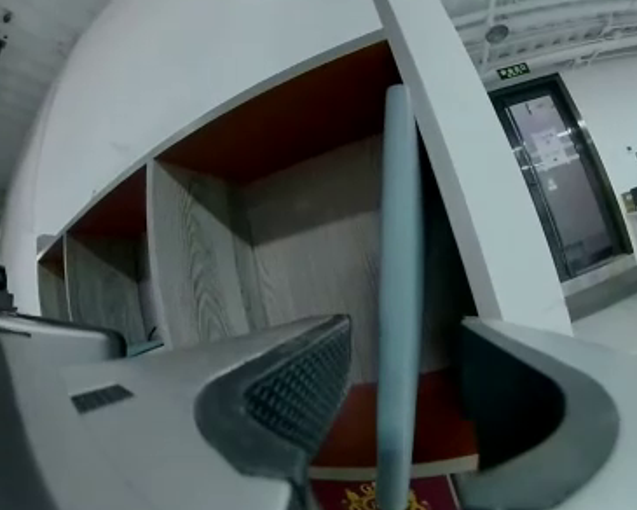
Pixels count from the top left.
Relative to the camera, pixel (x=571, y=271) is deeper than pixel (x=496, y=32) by 0.75m.
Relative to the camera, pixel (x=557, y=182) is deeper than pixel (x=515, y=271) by 1.76m.
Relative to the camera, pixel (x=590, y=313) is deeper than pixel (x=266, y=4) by 1.23m.
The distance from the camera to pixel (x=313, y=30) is 0.31m.
